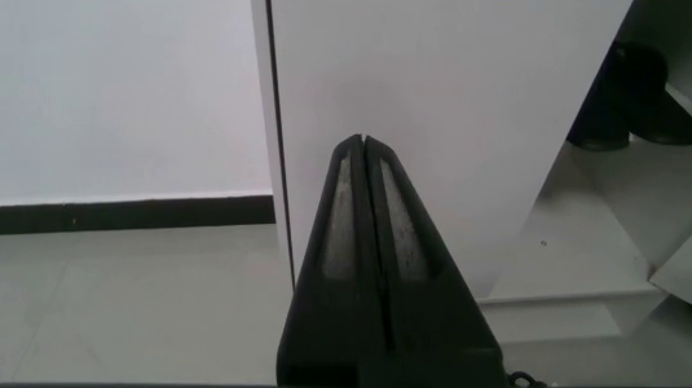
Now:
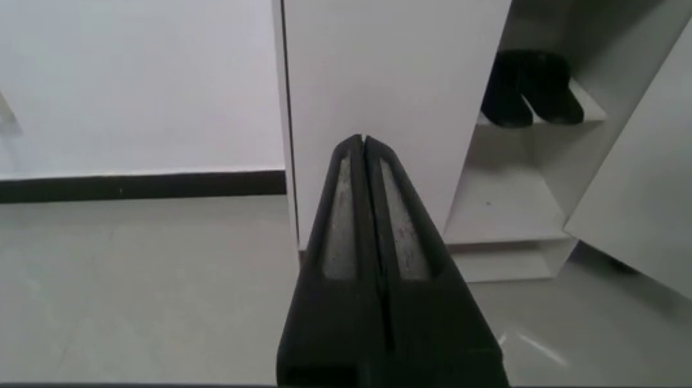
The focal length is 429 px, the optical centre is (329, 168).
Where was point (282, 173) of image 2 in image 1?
[270, 198]
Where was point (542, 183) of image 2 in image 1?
[612, 217]
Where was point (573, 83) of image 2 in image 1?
[669, 87]
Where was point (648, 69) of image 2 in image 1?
out of view
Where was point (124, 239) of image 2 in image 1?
[75, 285]
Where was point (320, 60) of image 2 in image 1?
[322, 50]
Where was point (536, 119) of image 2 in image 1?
[631, 138]
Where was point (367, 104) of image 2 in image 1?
[398, 121]
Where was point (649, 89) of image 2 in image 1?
out of view
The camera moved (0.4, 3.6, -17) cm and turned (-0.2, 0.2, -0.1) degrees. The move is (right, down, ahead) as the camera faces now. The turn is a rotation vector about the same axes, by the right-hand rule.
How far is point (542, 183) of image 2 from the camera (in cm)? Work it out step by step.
In image 1: (612, 217)
Lens distortion: small
With the camera's turn undone = (612, 217) rotated by (0.2, -0.2, 0.1) degrees = (610, 216)
Disparity in x = 610 - 542 = 68 px
Pixels from centre = 610 - 329 = 281 px
Depth = (focal length * move right - pixels from centre * move ahead) / disparity = (429 * 0.4 - 281 * (-17)) / 68 = (171.6 - (-4777)) / 68 = 4948.6 / 68 = 72.8 cm
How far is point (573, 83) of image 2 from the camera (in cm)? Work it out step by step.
In image 1: (669, 87)
Lens distortion: small
With the camera's turn undone = (669, 87) rotated by (0.2, -0.2, 0.1) degrees = (667, 86)
Disparity in x = 667 - 573 = 94 px
Pixels from centre = 667 - 329 = 338 px
Depth = (focal length * move right - pixels from centre * move ahead) / disparity = (429 * 0.4 - 338 * (-17)) / 94 = (171.6 - (-5746)) / 94 = 5917.6 / 94 = 63.0 cm
